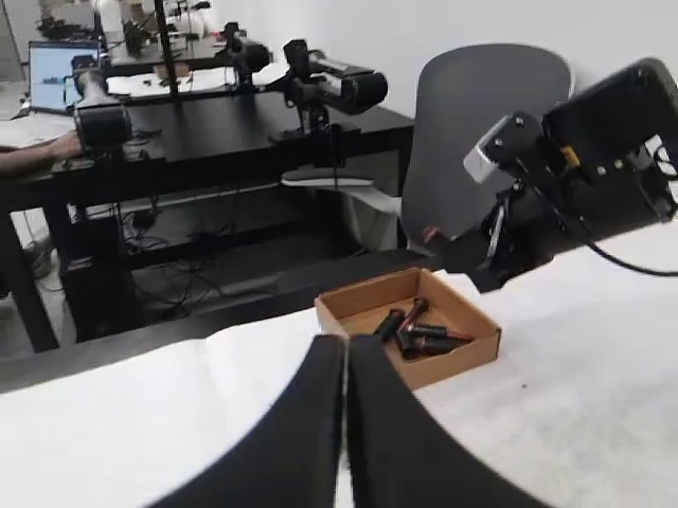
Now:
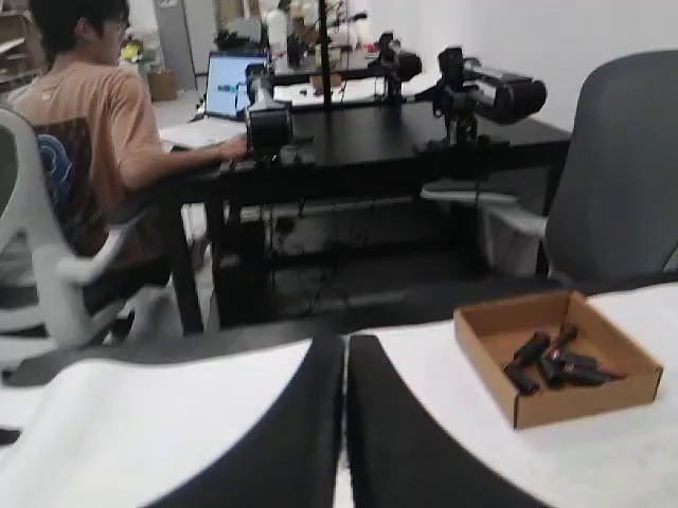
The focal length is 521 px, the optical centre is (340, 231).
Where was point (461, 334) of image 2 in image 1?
[323, 319]
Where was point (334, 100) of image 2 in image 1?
[181, 90]
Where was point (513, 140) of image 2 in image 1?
[363, 127]
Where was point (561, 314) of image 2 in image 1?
[413, 290]
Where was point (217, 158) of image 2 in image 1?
[48, 158]
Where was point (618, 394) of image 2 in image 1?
[464, 357]
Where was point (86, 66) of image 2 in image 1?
out of view
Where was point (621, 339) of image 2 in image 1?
[464, 305]
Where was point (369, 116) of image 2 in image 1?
[221, 107]
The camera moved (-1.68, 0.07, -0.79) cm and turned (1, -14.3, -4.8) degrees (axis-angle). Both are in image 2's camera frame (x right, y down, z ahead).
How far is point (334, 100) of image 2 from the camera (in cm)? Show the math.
Match in image 1: (181, 90)
Lens distortion: small
Without the rotation = (181, 90) rotated by (-1, 14.3, 4.8) degrees = (327, 98)
Shift in x = 327 − 334 = -7 px, too small to triangulate
Depth by eye ≈ 218.5 cm
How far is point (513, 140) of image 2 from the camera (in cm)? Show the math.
Match in image 1: (363, 127)
Lens distortion: small
Without the rotation = (363, 127) rotated by (-1, 14.3, 4.8) degrees = (506, 140)
Shift in x = 506 − 513 = -7 px, too small to triangulate
Depth by eye ≈ 152.8 cm
